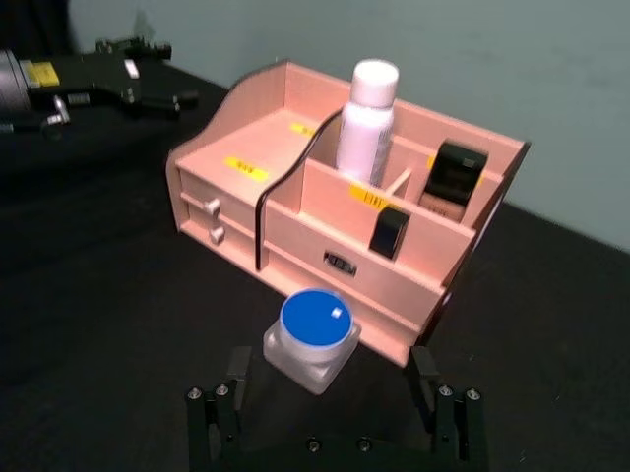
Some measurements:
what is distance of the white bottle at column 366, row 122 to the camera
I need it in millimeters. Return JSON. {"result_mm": 306}
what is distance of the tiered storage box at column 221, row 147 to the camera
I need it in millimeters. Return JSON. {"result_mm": 394}
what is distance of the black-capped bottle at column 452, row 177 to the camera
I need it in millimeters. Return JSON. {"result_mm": 307}
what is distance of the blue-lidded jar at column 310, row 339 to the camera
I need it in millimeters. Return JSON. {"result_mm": 271}
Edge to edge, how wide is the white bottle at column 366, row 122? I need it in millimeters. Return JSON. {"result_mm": 41}
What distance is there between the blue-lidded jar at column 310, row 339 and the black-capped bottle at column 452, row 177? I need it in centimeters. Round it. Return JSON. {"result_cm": 17}
